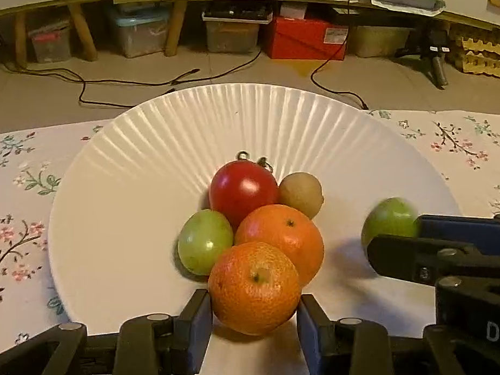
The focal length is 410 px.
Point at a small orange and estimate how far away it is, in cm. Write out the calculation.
Location: (255, 289)
Edge pixels: (233, 329), (274, 248)
Apparent size = √((274 - 233)² + (329 - 248)²) = 91 px
Real size ≈ 3.4 cm
Distance = focal length · real size / apparent size = 410 · 3.4 / 91 = 15.3 cm
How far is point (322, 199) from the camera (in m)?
0.222
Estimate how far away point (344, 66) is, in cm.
107.6
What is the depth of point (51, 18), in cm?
89.9
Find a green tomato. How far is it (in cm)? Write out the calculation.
Location: (206, 235)
Edge pixels: (183, 265), (223, 216)
Apparent size = √((223 - 183)² + (265 - 216)²) = 63 px
Real size ≈ 3.0 cm
Distance = focal length · real size / apparent size = 410 · 3.0 / 63 = 19.5 cm
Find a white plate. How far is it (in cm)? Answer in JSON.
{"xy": [131, 189], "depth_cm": 20.6}
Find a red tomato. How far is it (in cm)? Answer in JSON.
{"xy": [243, 186], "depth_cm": 20.2}
